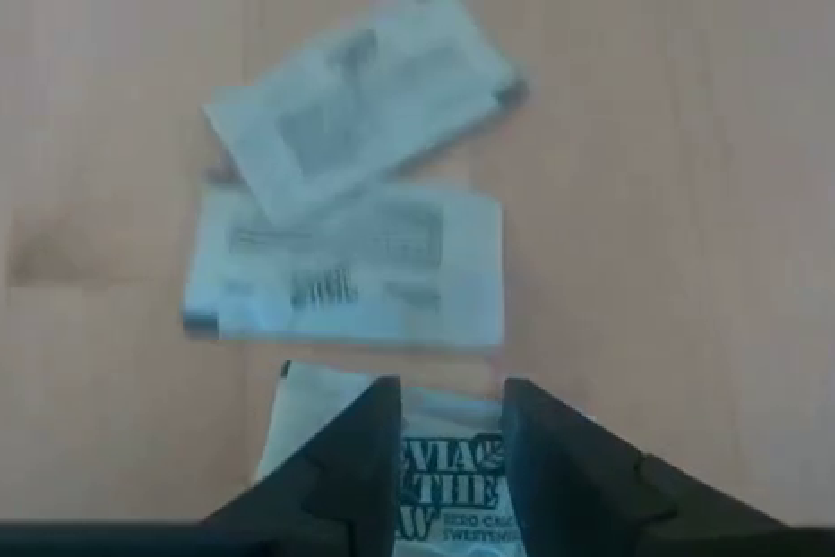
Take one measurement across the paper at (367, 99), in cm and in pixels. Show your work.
True size ~ 6.1 cm
Endpoints: (240, 171), (482, 34)
Size in the image = sqrt((482 - 240)**2 + (171 - 34)**2) = 278 px
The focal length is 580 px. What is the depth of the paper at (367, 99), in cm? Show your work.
Depth = focal length * true size / size in the image = 580 * 6.1 / 278 = 12.7 cm
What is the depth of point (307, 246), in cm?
11.7
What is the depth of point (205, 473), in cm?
10.7
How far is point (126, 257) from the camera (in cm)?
11.6
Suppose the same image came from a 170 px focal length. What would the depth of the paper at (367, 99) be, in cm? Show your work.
Depth = focal length * true size / size in the image = 170 * 6.1 / 278 = 3.7 cm
